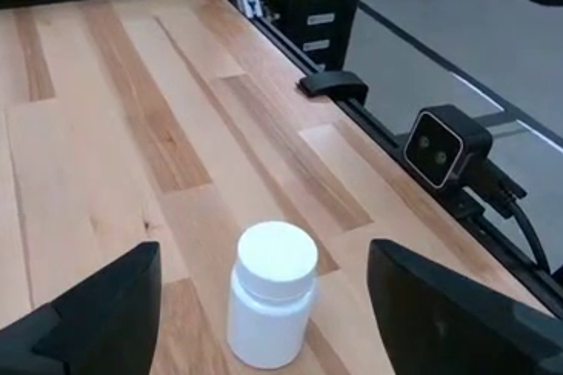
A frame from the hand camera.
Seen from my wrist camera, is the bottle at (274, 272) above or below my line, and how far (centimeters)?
5.5 cm down.
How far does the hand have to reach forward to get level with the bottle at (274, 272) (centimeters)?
Roughly 8.9 cm.
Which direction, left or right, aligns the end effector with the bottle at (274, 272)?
Right.
